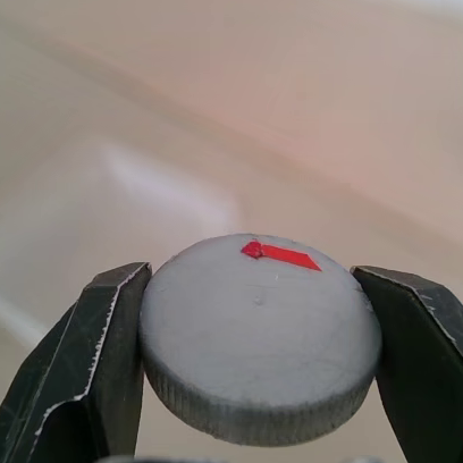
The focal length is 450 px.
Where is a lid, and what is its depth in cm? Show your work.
Location: (259, 339)
Endpoints: (141, 340), (380, 340)
Size in pixels = 380 - 141 = 239 px
Physical size ≈ 4.4 cm
Distance = focal length * physical size / size in pixels = 450 * 4.4 / 239 = 8.3 cm
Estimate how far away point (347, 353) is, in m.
0.079
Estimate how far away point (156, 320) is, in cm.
8.5
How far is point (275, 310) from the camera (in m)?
0.086
